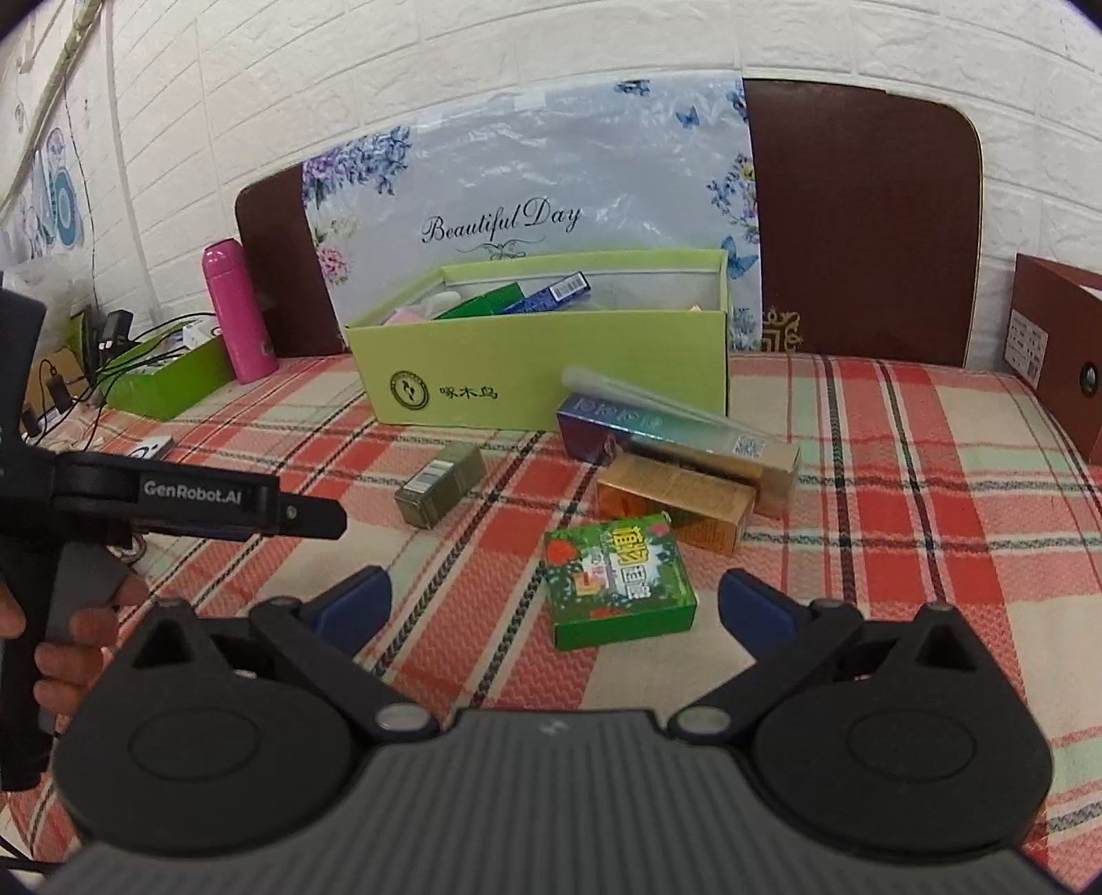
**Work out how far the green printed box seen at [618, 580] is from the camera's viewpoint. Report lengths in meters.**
Estimated at 0.218 m.

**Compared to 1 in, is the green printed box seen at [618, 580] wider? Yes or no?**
Yes.

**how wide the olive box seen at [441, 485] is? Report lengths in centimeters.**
I'd say 3.0 cm.

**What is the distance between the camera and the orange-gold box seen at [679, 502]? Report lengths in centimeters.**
Looks like 25.1 cm.

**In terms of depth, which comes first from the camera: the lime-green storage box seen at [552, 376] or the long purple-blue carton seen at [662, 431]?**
The long purple-blue carton is closer.

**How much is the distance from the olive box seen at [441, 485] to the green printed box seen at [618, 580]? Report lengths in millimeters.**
Approximately 127 mm.

